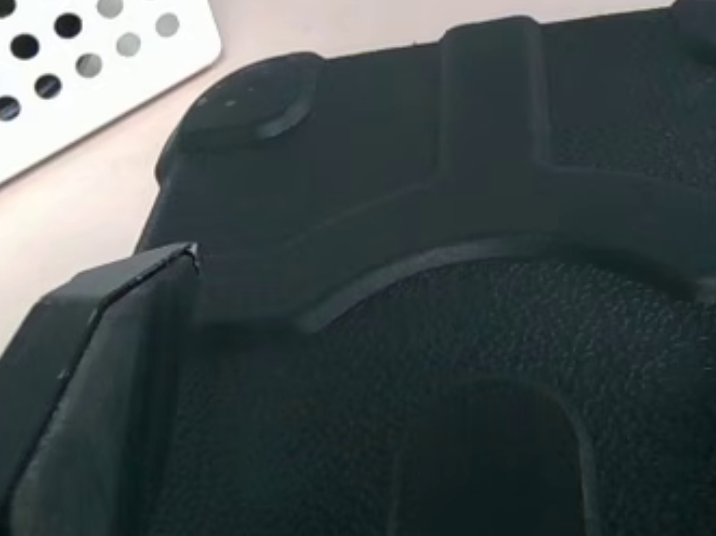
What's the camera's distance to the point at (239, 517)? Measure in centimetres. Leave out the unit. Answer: 9.0
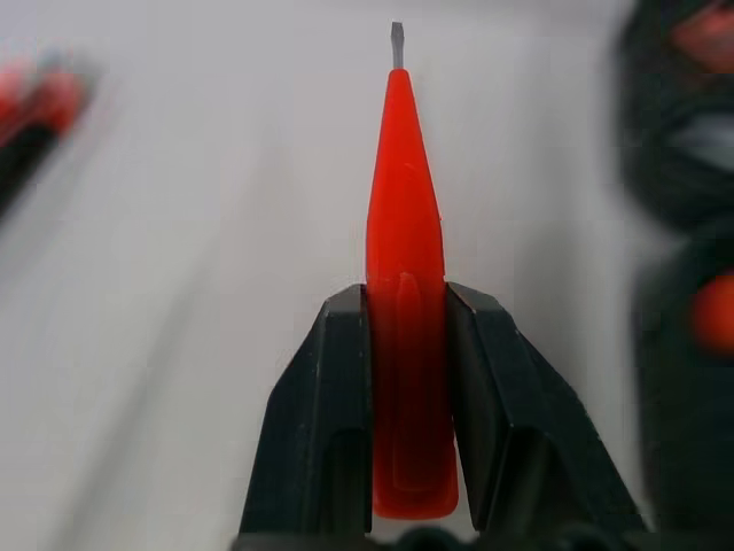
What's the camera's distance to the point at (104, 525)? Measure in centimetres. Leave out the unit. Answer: 9.9
